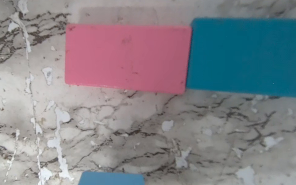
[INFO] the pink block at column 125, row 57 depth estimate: 10.0 cm
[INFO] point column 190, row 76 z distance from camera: 10.0 cm
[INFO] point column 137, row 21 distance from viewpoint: 11.3 cm
